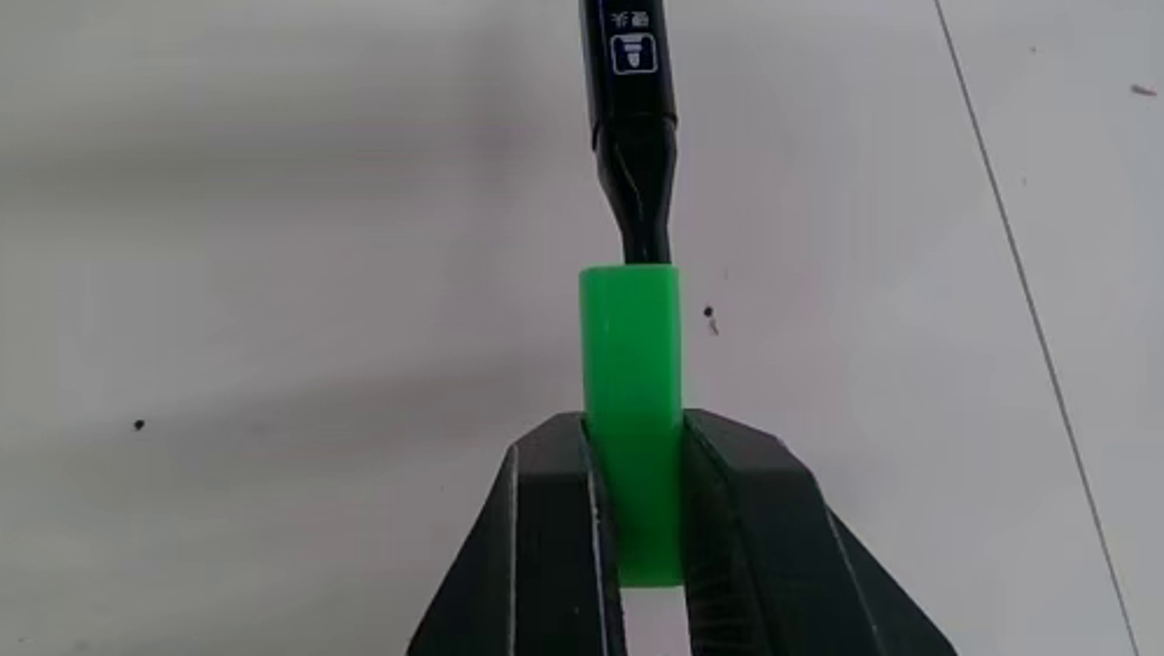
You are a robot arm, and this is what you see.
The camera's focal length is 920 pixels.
the cap @ (x=633, y=421) z distance from camera: 10 cm
the cap @ (x=633, y=421) actual length: 3 cm
camera-to-marker @ (x=619, y=22) distance: 12 cm
